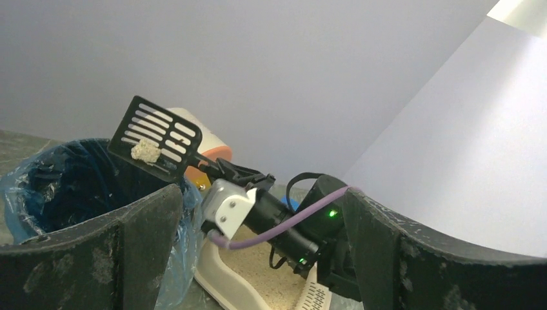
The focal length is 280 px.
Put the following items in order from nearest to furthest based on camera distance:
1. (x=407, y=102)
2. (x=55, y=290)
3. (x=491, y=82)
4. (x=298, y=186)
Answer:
(x=55, y=290) < (x=491, y=82) < (x=407, y=102) < (x=298, y=186)

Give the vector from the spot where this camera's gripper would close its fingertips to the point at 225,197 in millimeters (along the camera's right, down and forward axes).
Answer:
(-44, 26, 145)

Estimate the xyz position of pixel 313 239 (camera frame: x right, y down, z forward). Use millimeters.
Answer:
(52, 106, 357)

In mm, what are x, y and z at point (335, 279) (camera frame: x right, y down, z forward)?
(79, 154, 347)

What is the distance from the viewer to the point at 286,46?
2.549 ft

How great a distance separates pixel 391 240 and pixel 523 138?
2.991 feet

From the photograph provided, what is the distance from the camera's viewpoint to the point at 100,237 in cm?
7.9

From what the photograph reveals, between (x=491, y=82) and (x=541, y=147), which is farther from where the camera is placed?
(x=491, y=82)

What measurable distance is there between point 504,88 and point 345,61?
462 millimetres

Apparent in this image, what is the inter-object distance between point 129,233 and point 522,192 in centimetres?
93.7

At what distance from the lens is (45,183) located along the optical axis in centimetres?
39.5

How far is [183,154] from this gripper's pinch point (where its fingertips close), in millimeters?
307

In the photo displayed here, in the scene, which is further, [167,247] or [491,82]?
[491,82]

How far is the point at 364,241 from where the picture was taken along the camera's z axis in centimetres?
11.3

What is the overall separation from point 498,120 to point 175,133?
0.88 metres

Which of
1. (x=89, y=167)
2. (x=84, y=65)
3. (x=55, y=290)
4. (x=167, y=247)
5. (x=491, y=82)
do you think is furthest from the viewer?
(x=491, y=82)

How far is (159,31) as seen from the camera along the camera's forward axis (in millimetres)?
662

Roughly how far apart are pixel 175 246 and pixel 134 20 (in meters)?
0.53

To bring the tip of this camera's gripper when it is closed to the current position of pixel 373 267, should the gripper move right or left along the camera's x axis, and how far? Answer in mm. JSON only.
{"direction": "right", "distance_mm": 44}

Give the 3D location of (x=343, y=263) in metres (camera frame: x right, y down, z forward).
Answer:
(0.089, 0.135, 0.350)

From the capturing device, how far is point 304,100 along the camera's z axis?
3.009 ft

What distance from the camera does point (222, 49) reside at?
28.82 inches

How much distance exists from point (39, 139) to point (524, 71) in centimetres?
134.0

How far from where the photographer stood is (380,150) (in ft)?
3.65

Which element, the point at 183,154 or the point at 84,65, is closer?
the point at 183,154

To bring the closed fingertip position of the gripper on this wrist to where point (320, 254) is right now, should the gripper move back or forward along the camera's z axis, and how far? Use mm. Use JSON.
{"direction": "forward", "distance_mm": 214}

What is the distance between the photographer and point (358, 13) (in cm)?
77.3
